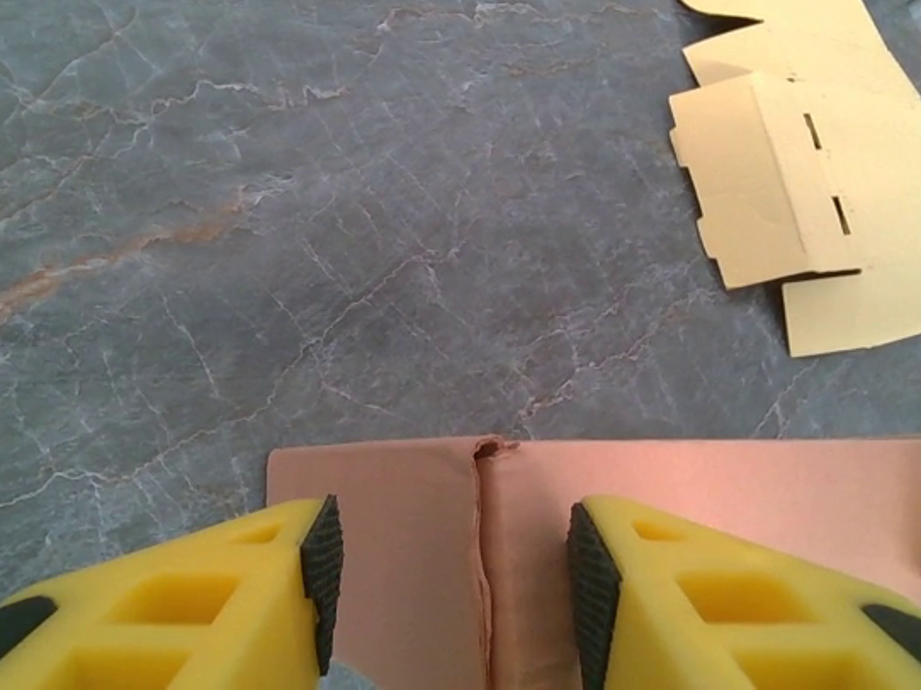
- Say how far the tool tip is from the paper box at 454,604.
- Roughly 1.1 centimetres.
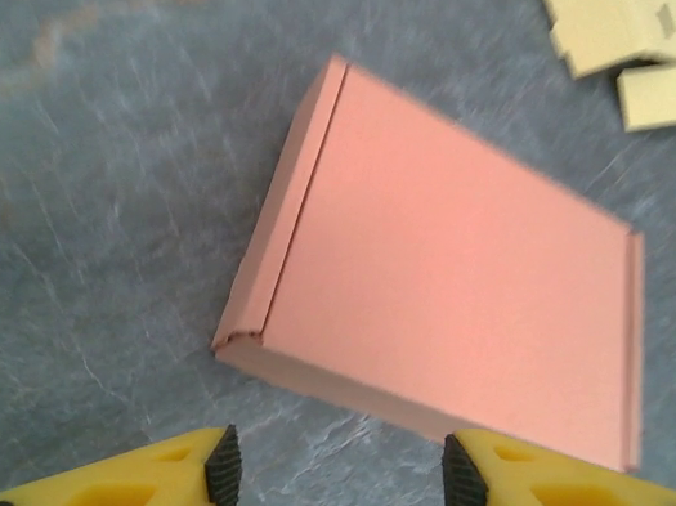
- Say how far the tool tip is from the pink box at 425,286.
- Roughly 8.0 centimetres.
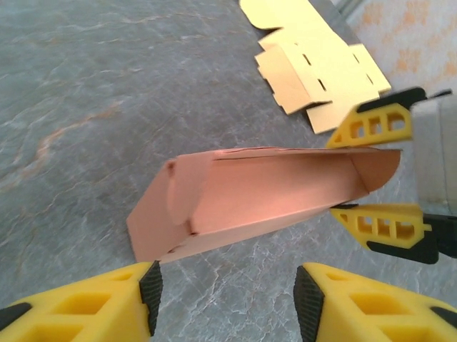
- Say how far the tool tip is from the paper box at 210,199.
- Roughly 5.1 centimetres.
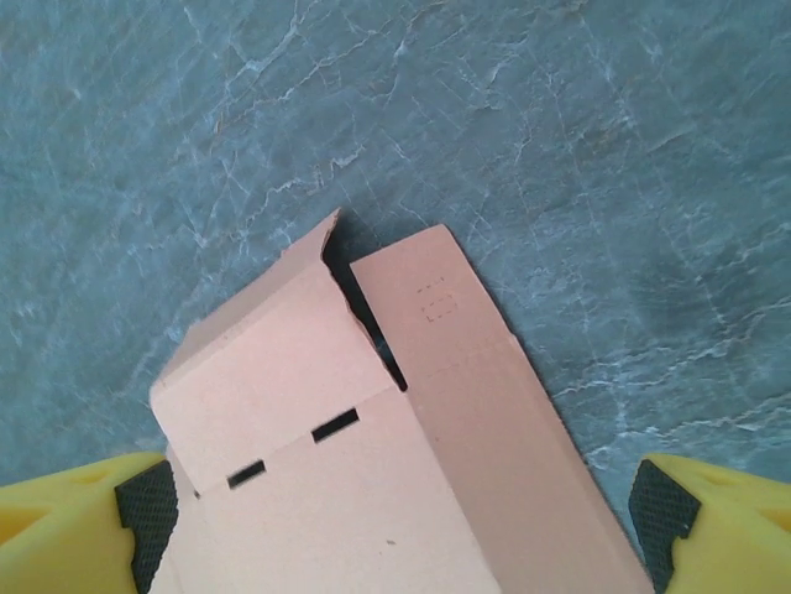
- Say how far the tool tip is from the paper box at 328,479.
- Roughly 7.8 centimetres.
